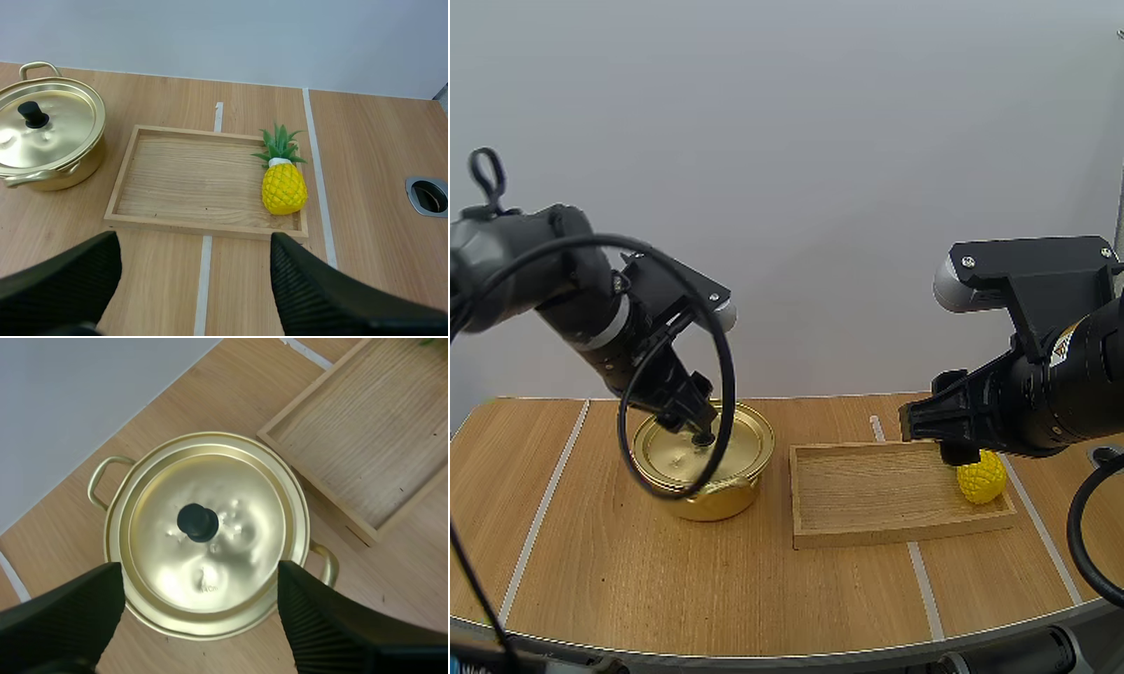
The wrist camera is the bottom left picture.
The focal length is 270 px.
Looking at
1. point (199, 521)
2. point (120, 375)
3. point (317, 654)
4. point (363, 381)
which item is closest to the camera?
point (317, 654)

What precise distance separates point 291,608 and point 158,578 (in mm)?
148

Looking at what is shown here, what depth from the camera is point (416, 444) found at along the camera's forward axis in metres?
0.272

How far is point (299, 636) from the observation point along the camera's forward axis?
0.090 m

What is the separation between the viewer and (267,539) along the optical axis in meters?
0.211

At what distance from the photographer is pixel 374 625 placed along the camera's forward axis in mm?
61

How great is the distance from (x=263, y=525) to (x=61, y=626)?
158 mm

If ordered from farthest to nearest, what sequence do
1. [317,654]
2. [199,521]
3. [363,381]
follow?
[363,381], [199,521], [317,654]

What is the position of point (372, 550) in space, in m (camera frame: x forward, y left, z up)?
(0.261, -0.139, -0.044)

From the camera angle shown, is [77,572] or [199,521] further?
[77,572]

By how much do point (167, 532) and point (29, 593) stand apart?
0.217 meters

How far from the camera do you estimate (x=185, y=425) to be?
1.107ft

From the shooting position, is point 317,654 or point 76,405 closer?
point 317,654

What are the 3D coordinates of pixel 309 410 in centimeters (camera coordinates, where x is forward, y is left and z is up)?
(30.3, -8.9, 10.7)

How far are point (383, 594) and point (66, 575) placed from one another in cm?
33.7

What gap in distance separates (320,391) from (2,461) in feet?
1.390

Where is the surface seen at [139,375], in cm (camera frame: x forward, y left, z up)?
(36.8, 12.2, 17.8)

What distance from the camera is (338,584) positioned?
0.259 m

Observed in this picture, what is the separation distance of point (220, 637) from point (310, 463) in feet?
0.625

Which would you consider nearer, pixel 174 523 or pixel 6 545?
pixel 174 523

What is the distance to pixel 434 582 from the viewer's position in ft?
0.803

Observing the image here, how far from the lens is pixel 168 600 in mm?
216

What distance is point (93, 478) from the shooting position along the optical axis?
0.232m
